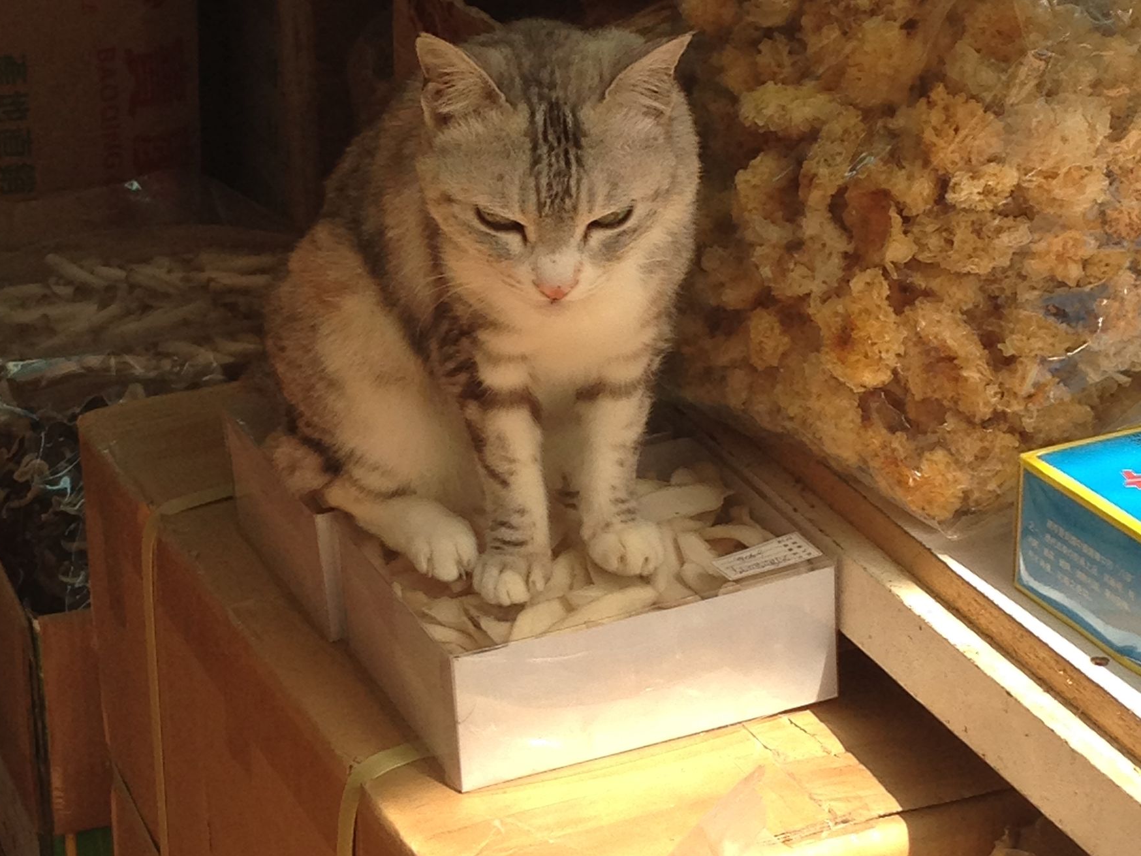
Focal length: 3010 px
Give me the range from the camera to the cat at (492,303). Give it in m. 1.63 m
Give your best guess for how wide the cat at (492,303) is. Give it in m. 0.21 m
